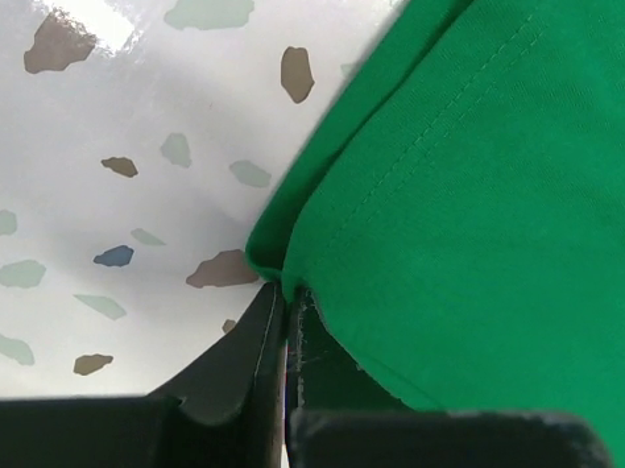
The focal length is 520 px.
<question>Is pixel (16, 30) at less than 5cm from the camera?</question>
<answer>no</answer>
<question>Depth ordering question: pixel (431, 385) in front of pixel (451, 117) relative to the camera?</question>
<answer>no</answer>
<question>What's the straight distance from pixel (431, 385) over to pixel (347, 53), in centimetres? Digits only.</question>
<answer>12.1</answer>
<question>Determine whether pixel (347, 53) or pixel (567, 302) is closer to the camera.</question>
<answer>pixel (347, 53)</answer>
<question>Give me the range from the camera to pixel (462, 150). In centimetres, please. Digits only.</question>
<answer>14.2</answer>
